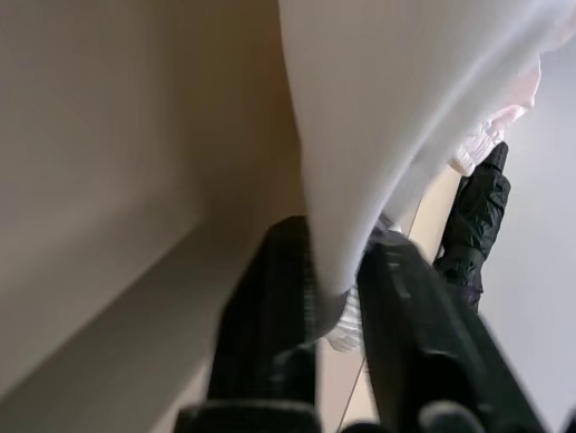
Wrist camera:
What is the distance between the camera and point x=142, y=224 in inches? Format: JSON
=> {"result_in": 3.3}
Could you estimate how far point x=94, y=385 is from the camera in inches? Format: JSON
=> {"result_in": 3.5}
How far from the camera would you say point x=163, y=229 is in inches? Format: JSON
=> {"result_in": 3.5}
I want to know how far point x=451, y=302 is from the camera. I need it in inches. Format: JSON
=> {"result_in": 2.7}
